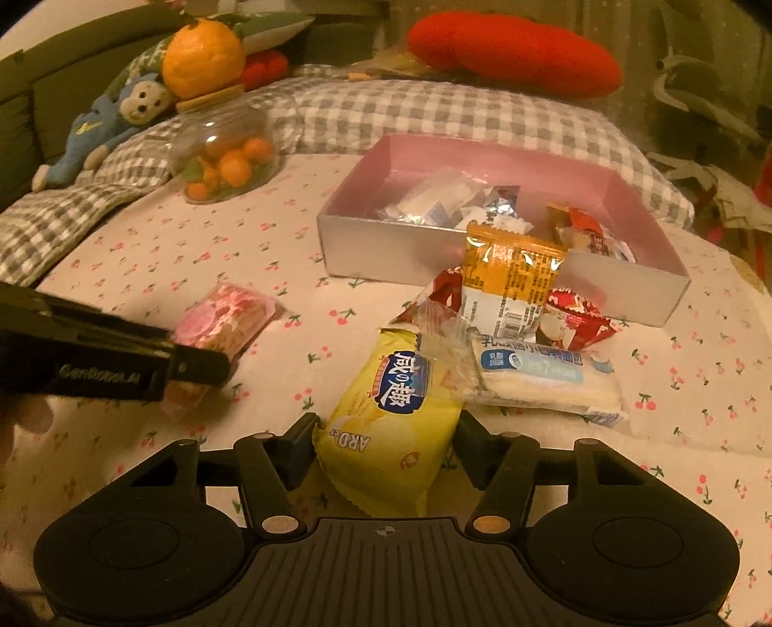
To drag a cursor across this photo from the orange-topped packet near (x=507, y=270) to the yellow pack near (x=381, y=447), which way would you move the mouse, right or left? left
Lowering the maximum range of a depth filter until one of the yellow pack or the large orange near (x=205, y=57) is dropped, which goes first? the large orange
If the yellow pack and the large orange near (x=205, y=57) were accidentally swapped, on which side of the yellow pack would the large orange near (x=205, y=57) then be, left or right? right
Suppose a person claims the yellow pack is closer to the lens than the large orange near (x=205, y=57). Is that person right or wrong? right
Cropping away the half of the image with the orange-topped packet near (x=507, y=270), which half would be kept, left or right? left
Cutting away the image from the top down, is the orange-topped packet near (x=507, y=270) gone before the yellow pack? yes
